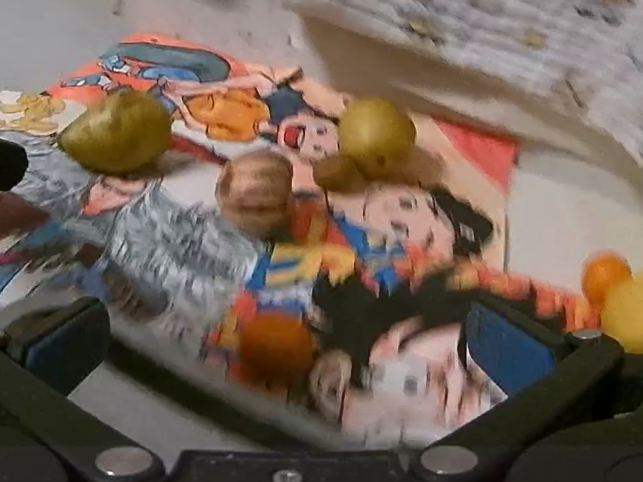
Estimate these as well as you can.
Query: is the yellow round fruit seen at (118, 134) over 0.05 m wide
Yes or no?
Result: Yes.
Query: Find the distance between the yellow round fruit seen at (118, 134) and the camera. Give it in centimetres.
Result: Maybe 34 cm.
